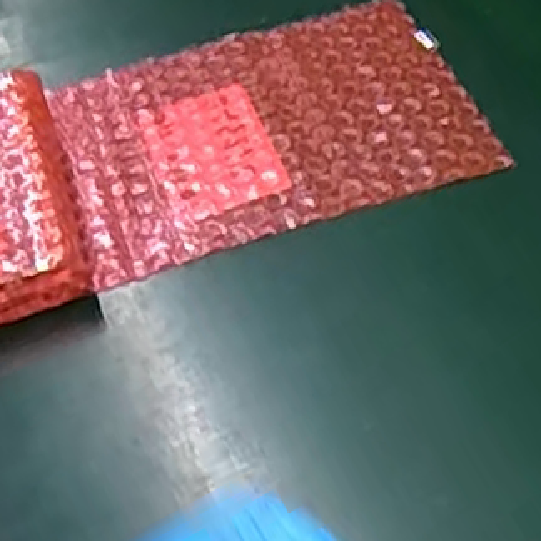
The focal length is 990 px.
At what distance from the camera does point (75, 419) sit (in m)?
0.356

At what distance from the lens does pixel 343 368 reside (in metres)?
0.355

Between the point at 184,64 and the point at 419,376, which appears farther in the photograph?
the point at 184,64

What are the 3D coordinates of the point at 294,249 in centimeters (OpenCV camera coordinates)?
(1.0, -0.8, 39.1)

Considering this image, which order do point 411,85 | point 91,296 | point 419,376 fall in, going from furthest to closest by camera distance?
1. point 411,85
2. point 91,296
3. point 419,376

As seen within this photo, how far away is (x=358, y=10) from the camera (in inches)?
18.69

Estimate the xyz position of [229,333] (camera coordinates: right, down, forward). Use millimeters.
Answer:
(-15, 23, 368)

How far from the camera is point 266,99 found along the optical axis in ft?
1.457

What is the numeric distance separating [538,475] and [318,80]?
0.206 m

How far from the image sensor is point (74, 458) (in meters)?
0.346

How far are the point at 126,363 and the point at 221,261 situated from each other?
0.182ft

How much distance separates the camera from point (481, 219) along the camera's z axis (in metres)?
0.390

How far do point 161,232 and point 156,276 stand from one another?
21mm

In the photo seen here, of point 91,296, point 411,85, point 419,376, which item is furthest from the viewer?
point 411,85

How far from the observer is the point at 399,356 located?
1.168ft

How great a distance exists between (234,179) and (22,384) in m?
0.119

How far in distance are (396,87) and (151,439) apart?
0.640ft

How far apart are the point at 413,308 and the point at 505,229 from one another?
54mm

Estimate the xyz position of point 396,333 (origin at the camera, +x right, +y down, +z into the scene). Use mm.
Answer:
(45, 22, 361)

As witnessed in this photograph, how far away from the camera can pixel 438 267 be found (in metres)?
0.376

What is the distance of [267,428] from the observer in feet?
1.144

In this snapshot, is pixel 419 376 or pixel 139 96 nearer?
pixel 419 376

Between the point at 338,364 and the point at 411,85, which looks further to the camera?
the point at 411,85
